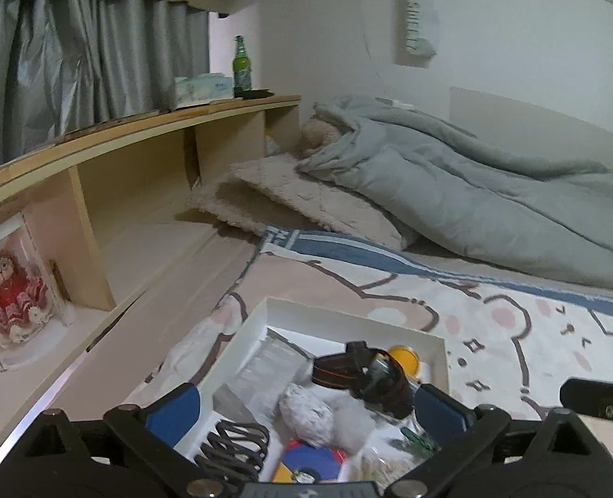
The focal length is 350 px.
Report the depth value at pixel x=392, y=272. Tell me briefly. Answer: The camera is 0.669 metres from pixel x=392, y=272.
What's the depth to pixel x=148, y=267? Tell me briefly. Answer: The camera is 0.641 metres from pixel x=148, y=267.
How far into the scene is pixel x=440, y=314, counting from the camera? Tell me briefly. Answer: It's roughly 0.563 metres from the lens.
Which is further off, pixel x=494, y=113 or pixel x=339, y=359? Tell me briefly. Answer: My answer is pixel x=494, y=113.
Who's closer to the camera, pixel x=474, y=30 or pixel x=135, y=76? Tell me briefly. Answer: Should be pixel x=135, y=76.
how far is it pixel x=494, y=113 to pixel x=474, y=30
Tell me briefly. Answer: Straight line: 0.329 metres.
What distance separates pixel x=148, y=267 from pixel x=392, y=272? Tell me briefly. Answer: Estimated: 0.483 metres.
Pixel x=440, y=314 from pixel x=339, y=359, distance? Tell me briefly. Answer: It comes to 0.254 metres.
